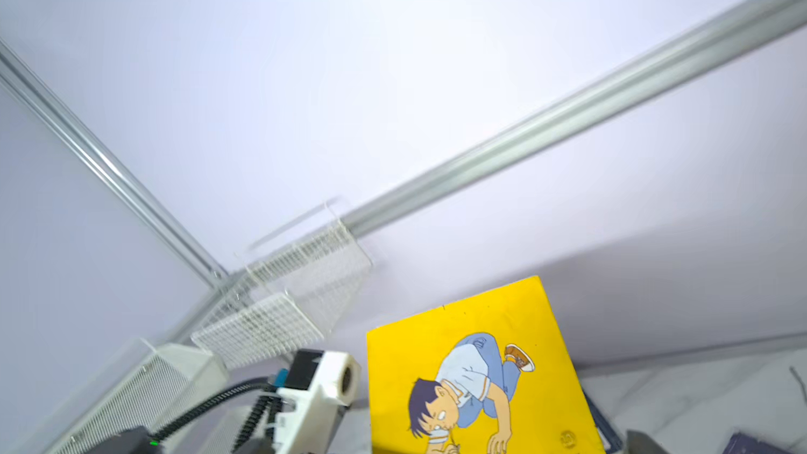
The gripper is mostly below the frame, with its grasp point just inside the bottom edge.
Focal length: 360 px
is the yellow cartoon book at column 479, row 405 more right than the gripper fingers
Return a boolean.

True

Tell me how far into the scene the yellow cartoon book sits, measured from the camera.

0.262 m

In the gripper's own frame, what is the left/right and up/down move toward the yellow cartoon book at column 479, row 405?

Right 0.028 m; down 0.126 m

